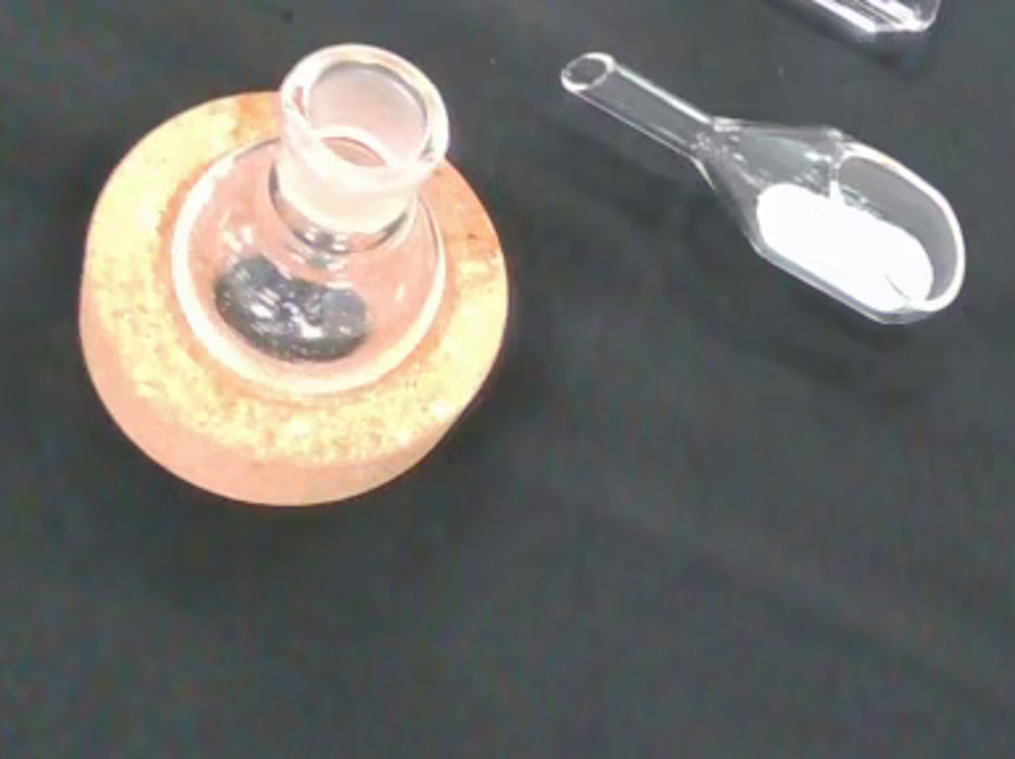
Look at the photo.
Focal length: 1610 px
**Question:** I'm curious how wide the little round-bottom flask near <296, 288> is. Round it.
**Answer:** around 3in

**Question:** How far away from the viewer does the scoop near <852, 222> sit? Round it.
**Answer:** around 15in

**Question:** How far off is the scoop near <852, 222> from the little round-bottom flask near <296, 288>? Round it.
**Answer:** around 6in

